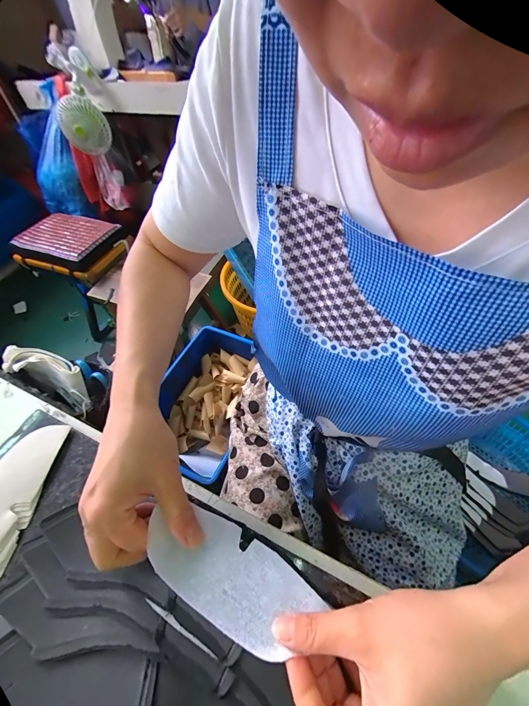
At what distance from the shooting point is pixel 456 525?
41.7 centimetres

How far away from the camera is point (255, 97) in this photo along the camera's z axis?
0.615 feet

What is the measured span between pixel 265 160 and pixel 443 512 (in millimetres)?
482

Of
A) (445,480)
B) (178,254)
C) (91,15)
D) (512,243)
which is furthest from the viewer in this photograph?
(91,15)

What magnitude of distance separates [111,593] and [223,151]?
14.33 inches

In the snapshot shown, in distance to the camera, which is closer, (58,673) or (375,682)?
(375,682)

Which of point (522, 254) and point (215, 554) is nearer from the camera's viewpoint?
point (522, 254)

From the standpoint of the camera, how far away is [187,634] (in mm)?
212

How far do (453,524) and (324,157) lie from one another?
501mm

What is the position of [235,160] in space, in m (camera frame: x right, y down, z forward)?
(-0.022, -0.148, 0.217)

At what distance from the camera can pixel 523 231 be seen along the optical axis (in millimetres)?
146

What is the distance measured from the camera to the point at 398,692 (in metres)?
0.15

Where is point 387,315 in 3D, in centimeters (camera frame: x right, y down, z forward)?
(8.6, -2.6, 19.7)

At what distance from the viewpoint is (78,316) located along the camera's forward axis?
154.4 cm

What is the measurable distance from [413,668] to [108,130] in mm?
1760

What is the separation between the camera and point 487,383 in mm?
172

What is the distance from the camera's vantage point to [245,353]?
884mm

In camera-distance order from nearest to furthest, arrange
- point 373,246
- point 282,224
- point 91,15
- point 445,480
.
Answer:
1. point 373,246
2. point 282,224
3. point 445,480
4. point 91,15

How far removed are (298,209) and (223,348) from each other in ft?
2.36

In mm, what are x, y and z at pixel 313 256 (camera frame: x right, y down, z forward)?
(37, -73, 214)

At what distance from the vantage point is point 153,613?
221 mm

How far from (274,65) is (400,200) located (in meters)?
0.11
